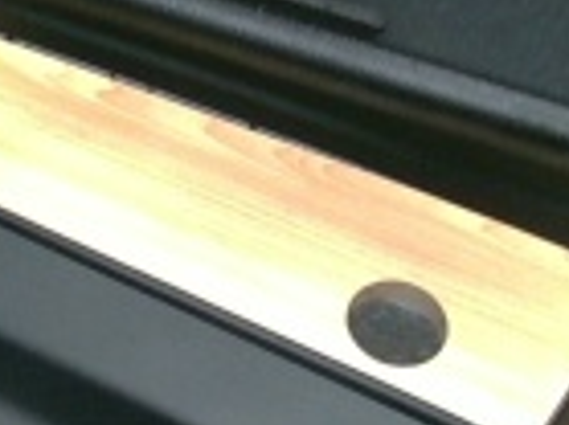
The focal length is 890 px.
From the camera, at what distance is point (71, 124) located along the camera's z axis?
1.614ft

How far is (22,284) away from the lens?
41.4 cm

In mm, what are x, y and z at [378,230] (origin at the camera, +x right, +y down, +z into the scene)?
(45, 9, 458)

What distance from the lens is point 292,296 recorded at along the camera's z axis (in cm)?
43.2

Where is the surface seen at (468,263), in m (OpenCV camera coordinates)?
(0.087, 0.024, 0.449)

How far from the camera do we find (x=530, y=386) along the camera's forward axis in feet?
1.35

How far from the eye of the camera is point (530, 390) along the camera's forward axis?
41.1 centimetres

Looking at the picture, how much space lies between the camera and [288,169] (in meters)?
0.48

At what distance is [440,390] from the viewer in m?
0.41

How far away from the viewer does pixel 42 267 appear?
42.0cm

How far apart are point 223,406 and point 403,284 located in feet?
0.36

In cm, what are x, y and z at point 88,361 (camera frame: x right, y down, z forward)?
(-8.8, 6.7, 39.3)

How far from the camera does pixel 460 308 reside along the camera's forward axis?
1.422ft
